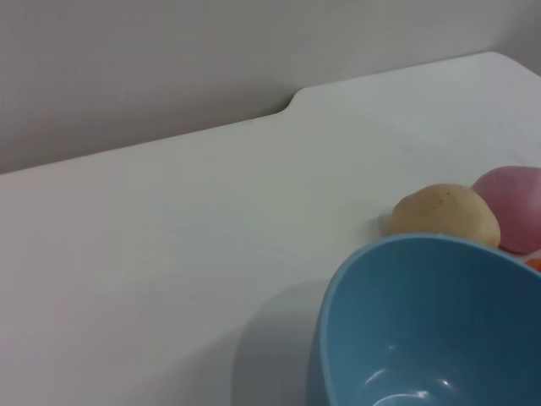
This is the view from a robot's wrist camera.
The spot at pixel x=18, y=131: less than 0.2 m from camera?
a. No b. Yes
a

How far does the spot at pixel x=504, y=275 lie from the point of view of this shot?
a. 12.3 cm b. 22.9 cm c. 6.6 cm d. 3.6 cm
b

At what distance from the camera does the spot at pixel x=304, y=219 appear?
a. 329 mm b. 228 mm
a

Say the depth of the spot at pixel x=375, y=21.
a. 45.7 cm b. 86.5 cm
a

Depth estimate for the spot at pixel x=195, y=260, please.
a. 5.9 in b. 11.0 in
b

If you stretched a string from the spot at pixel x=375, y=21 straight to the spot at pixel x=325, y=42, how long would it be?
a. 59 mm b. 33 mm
a

